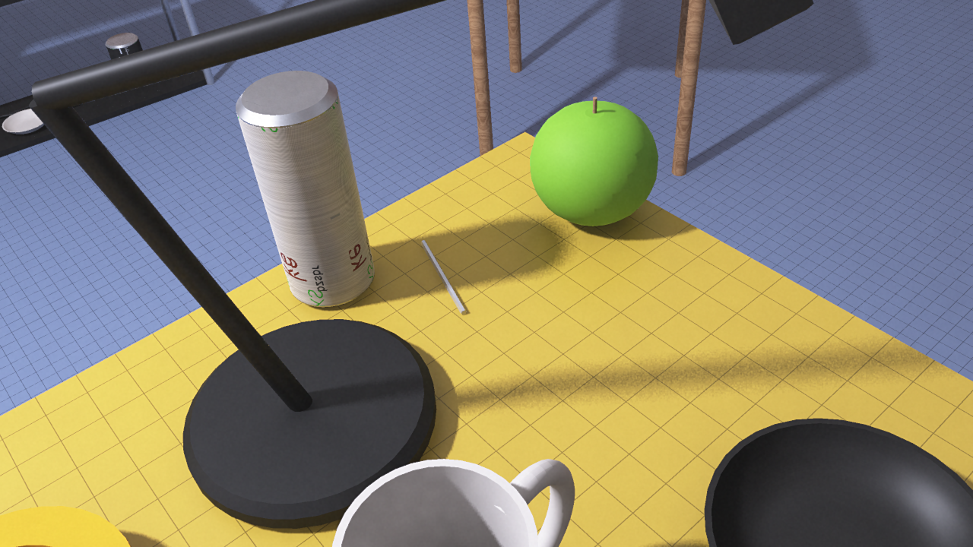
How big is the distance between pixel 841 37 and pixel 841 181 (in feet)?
1.939

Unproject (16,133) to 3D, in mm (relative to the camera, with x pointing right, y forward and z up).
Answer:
(-1037, 1853, 309)

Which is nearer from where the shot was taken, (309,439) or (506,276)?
(309,439)

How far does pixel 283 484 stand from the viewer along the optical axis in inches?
15.51

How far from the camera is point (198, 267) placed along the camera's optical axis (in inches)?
14.37

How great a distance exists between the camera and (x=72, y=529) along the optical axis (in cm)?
37.6

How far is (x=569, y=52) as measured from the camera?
2.025 metres

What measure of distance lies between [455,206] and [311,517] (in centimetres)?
25.2

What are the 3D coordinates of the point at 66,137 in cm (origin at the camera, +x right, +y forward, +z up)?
(-15.7, 31.4, 5.1)

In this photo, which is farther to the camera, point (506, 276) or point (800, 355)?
point (506, 276)

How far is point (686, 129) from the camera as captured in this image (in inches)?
61.27

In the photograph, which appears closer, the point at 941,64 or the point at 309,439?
the point at 309,439

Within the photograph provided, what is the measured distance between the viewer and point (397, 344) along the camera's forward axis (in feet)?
1.496

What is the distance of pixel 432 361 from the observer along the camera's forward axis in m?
0.470

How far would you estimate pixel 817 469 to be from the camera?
1.289 feet

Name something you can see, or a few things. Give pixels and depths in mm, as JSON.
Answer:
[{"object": "can", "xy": [308, 185], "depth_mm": 443}]

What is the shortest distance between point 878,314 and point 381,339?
109.7 cm

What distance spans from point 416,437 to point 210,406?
0.110 m
